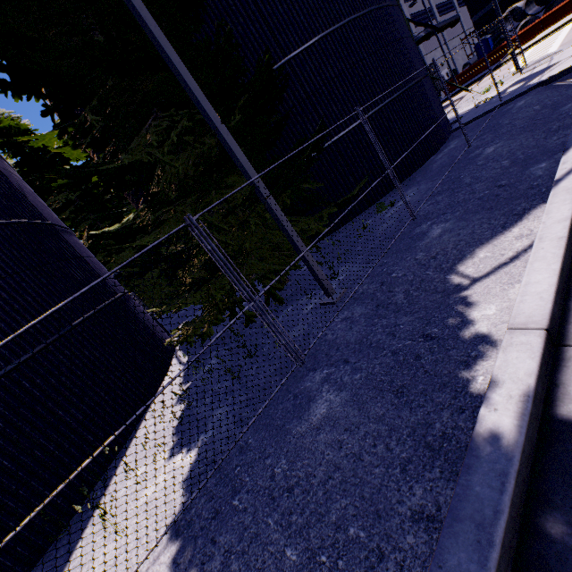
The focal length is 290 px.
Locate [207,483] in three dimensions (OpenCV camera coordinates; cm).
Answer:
(-112, 282, 410)

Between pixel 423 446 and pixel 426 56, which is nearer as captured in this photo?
pixel 423 446

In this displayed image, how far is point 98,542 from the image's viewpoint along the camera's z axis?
14.6 ft

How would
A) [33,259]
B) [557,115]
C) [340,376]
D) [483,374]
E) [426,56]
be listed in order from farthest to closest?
[426,56] > [557,115] > [33,259] > [340,376] > [483,374]

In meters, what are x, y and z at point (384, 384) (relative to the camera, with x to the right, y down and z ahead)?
(1.32, 1.32, 3.82)

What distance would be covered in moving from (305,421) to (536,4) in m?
50.5

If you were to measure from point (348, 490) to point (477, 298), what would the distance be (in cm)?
329

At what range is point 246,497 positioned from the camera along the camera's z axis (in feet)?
11.6

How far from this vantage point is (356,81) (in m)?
10.8

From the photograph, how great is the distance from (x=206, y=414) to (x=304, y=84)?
11049mm

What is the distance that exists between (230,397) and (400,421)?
3.49 meters

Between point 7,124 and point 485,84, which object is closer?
point 7,124

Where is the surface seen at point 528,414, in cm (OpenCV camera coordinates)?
(196, 103, 231)

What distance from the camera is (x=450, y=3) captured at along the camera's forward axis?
38.9 meters

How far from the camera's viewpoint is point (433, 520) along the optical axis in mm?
2502

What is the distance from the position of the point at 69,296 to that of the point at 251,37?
10148 millimetres

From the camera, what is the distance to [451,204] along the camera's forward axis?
7.04 m

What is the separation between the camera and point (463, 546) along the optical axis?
1.89m

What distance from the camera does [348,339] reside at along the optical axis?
5023mm

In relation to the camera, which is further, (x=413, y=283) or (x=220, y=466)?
(x=413, y=283)

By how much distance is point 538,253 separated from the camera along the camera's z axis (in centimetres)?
368

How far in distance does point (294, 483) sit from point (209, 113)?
19.9 ft

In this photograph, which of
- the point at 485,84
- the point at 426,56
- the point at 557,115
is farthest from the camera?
the point at 426,56
